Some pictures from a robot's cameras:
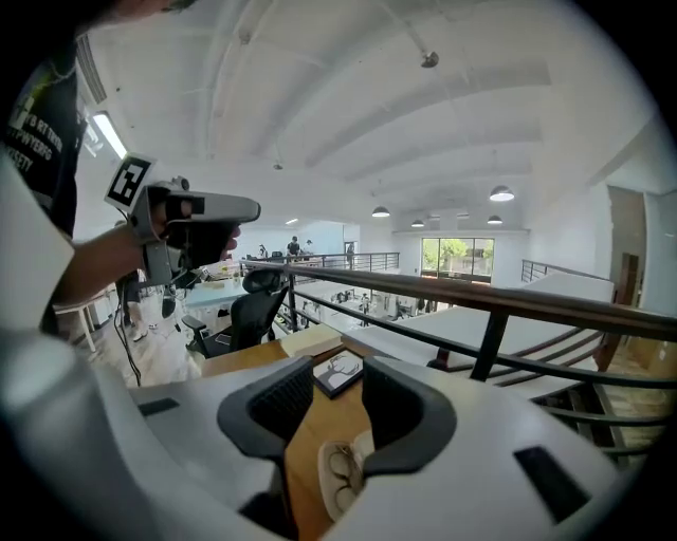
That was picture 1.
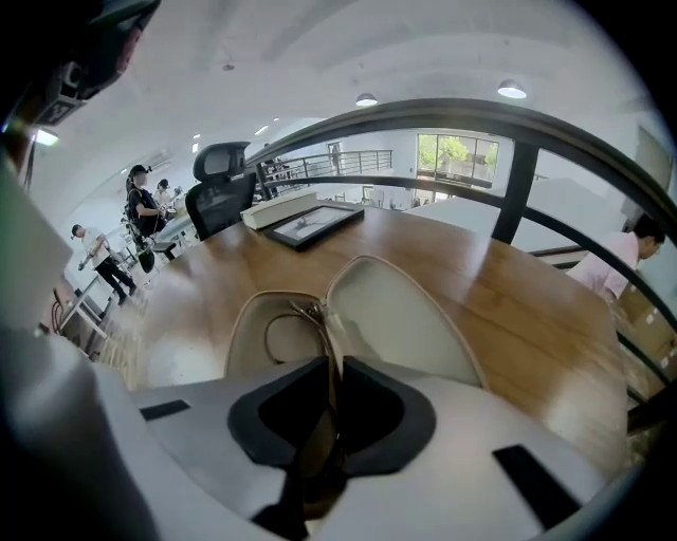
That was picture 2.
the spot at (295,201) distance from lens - 16.6 in
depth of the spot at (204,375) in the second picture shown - 4.5 in
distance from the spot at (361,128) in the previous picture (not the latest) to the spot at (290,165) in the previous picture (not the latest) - 85.5 in
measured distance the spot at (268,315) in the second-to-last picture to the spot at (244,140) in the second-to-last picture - 141.7 in
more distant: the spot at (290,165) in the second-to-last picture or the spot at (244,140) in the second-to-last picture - The spot at (290,165) in the second-to-last picture
